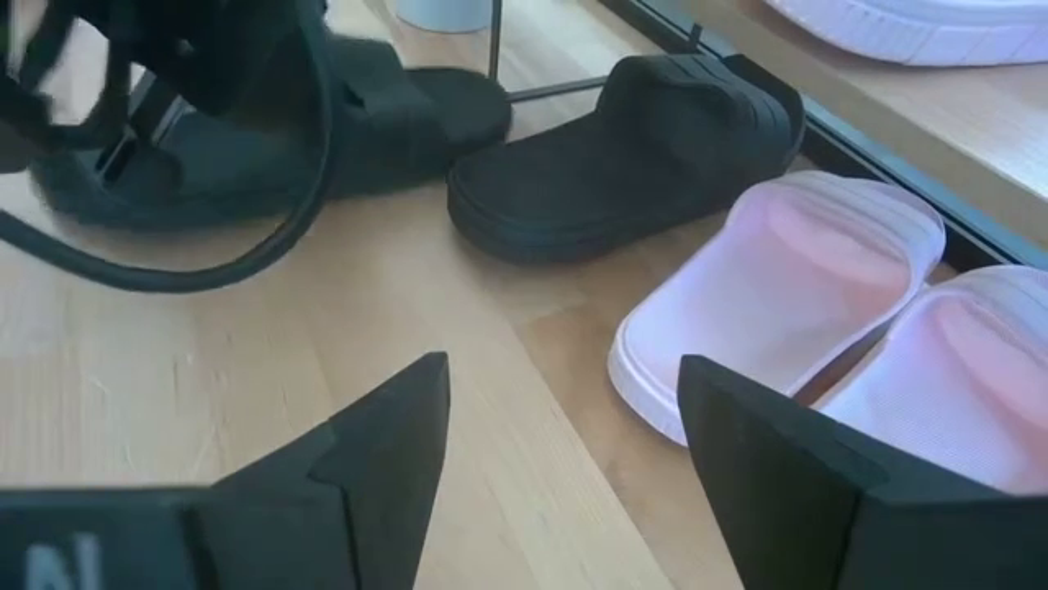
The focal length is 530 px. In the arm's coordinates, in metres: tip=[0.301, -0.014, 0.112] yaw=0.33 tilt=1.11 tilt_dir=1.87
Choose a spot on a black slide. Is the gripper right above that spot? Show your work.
Black slide: at (690, 133)
Going straight down, the gripper lands at: (526, 566)
Offset right in the image ≈ 0.105 m
Offset up in the image ≈ 0.250 m
Image right, in the arm's axes = (cos(yaw), sin(yaw)) = (cos(0.33), sin(0.33)) = (0.946, 0.324)
Image up, in the arm's axes = (-sin(yaw), cos(yaw)) = (-0.324, 0.946)
Move = offset right × image right + offset up × image up = 0.105 × (0.946, 0.324) + 0.250 × (-0.324, 0.946) = (0.018, 0.271) m
Goal = tip + move = (0.301, -0.014) + (0.018, 0.271) = (0.319, 0.257) m
Length of the move = √(0.018² + 0.271²) = 0.272 m
Lined up (within 0.02 m)? 0.272 ≥ 0.02, so no
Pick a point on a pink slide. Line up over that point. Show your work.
Pink slide: at (821, 256)
Going straight down, the gripper lands at: (526, 566)
Offset right in the image ≈ 0.168 m
Offset up in the image ≈ 0.160 m
Image right, in the arm's axes = (cos(yaw), sin(yaw)) = (cos(0.33), sin(0.33)) = (0.946, 0.324)
Image up, in the arm's axes = (-sin(yaw), cos(yaw)) = (-0.324, 0.946)
Move = offset right × image right + offset up × image up = 0.168 × (0.946, 0.324) + 0.160 × (-0.324, 0.946) = (0.107, 0.206) m
Goal = tip + move = (0.301, -0.014) + (0.107, 0.206) = (0.408, 0.192) m
Length of the move = √(0.107² + 0.206²) = 0.232 m
Lined up already (within 0.02 m)? 0.232 ≥ 0.02, so no
